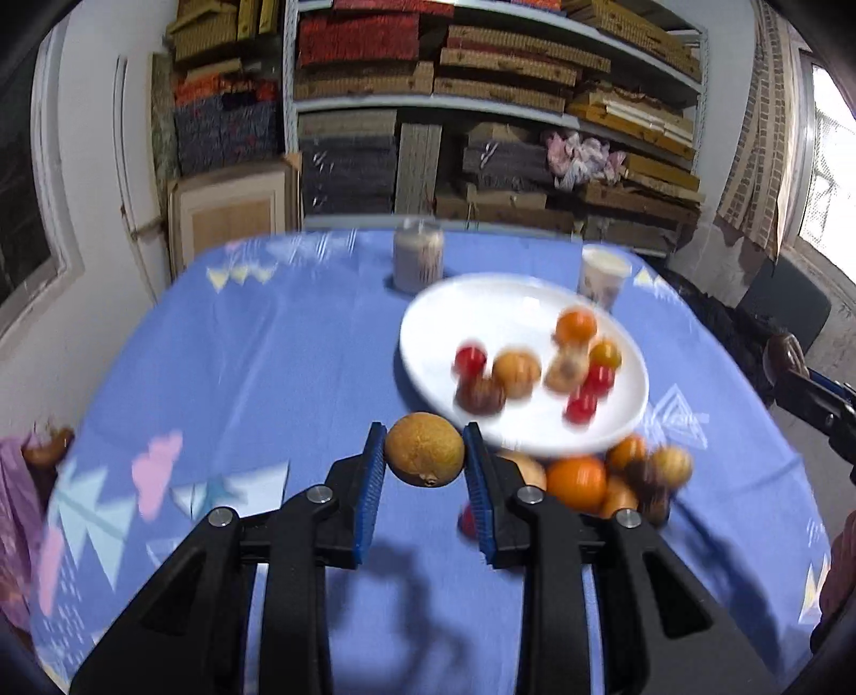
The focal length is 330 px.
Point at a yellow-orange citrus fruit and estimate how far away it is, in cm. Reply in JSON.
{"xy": [425, 449], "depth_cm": 10.2}
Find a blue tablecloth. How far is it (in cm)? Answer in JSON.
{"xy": [279, 342], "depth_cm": 34.0}
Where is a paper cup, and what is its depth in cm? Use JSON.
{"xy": [604, 275], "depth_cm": 35.7}
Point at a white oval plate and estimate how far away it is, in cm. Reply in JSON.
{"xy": [465, 310], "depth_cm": 37.5}
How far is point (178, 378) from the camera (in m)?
0.285
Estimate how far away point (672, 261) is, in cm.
139.6
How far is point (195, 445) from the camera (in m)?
0.231
